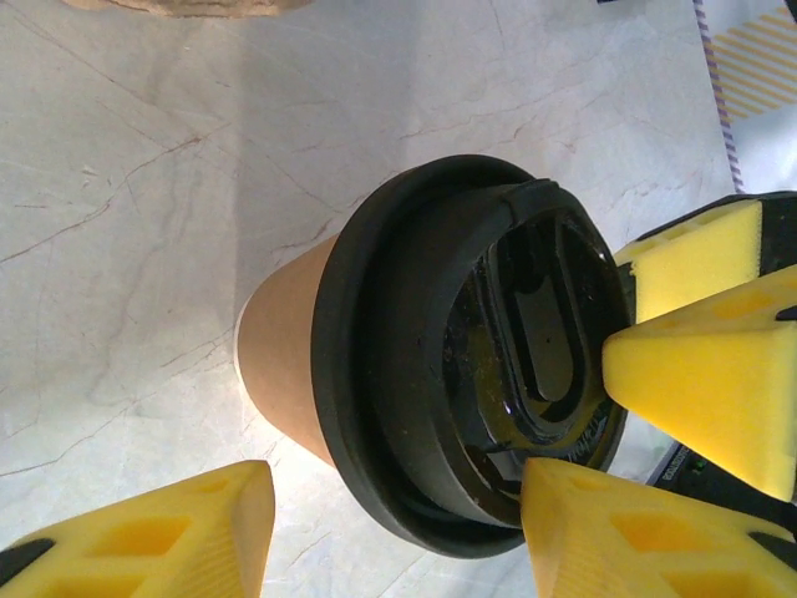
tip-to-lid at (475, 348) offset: right 0.015 m, up 0.024 m, forward 0.011 m
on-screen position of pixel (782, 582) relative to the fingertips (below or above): below
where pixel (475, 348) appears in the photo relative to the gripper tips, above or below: above
